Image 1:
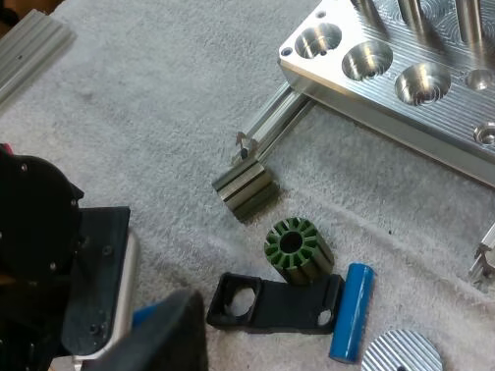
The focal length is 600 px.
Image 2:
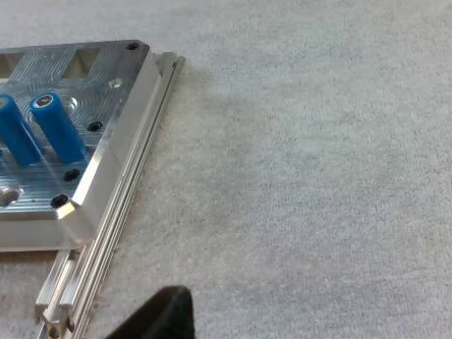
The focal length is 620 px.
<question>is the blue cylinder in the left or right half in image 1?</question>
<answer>right</answer>
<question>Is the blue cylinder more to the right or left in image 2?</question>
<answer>left</answer>
